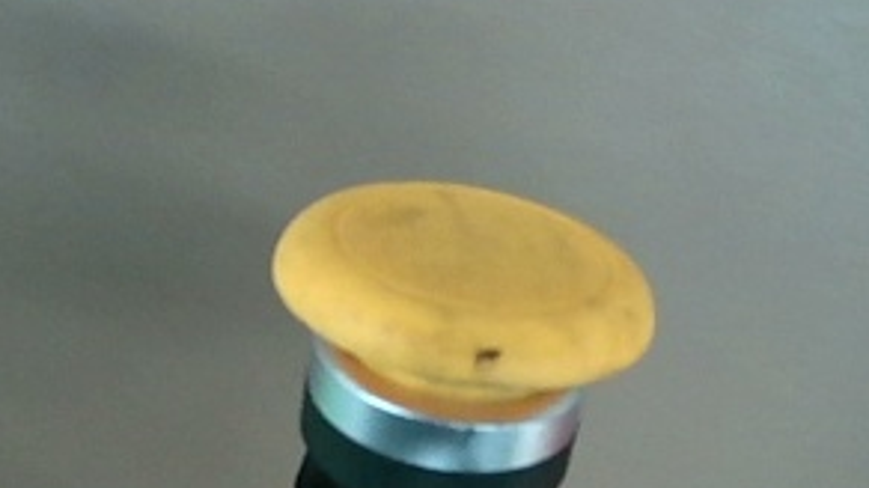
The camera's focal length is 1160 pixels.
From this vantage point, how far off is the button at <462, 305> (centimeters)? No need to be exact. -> Maybe 12 centimeters.
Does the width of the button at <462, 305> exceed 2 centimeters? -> Yes
